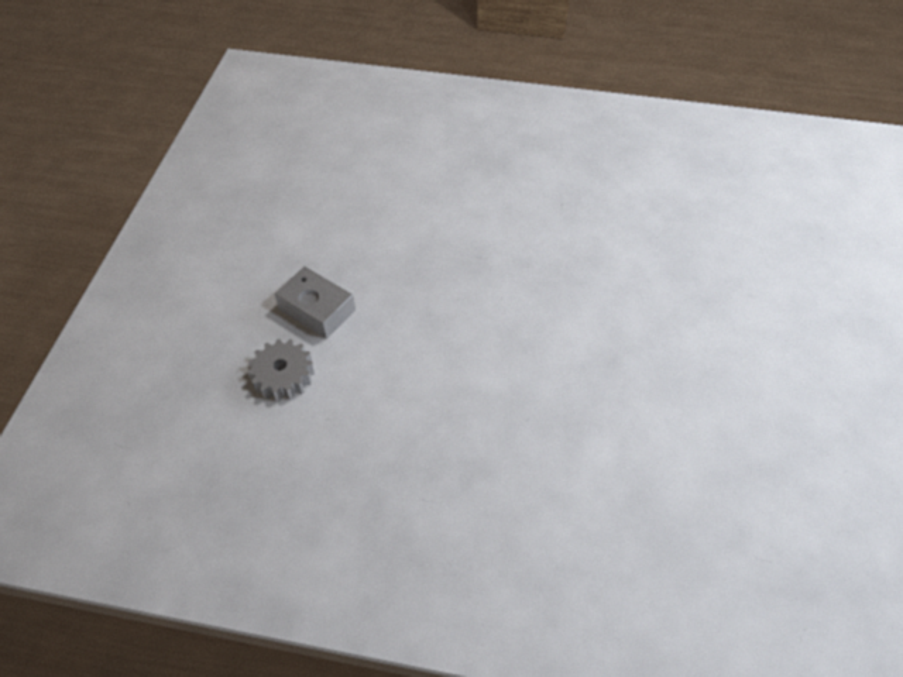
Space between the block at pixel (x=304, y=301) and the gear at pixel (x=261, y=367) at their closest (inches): 1.0
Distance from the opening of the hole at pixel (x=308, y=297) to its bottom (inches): 0.2
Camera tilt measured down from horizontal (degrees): 54
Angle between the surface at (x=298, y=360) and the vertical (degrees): 89
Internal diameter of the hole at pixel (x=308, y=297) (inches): 0.8
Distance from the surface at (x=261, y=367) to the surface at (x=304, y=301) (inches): 3.3
